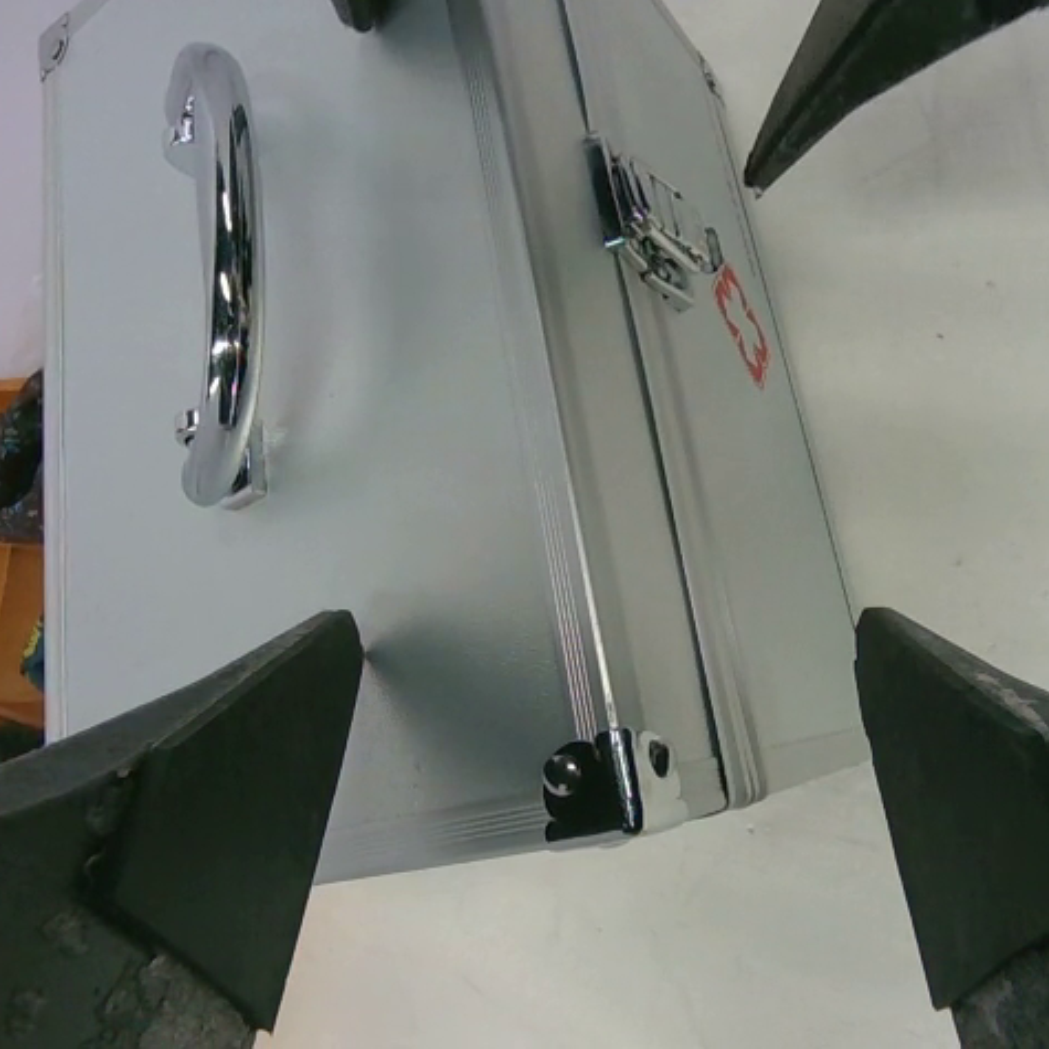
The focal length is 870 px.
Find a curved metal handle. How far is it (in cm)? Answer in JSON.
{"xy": [208, 98], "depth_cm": 16.7}
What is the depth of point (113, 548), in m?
0.197
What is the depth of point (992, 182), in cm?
26.5
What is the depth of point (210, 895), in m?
0.094
